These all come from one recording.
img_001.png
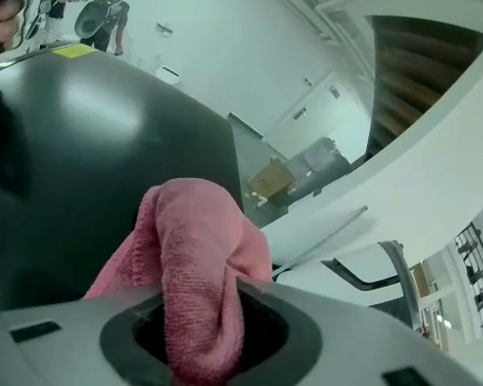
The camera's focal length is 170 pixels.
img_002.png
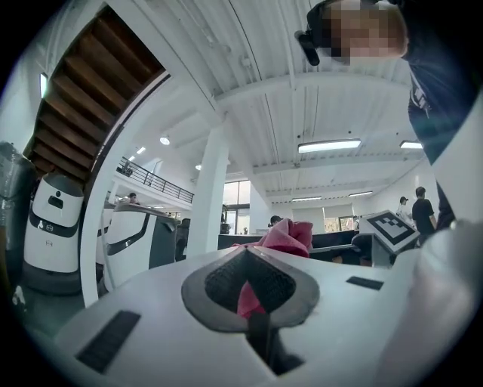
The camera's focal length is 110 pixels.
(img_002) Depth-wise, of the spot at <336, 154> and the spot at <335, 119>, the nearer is the spot at <335, 119>.
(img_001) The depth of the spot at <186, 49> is 2.2 m.
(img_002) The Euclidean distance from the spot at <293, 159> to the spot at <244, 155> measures 1.2 m.
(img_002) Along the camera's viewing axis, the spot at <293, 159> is 2.6 m out.
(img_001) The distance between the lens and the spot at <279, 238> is 1.1 m.
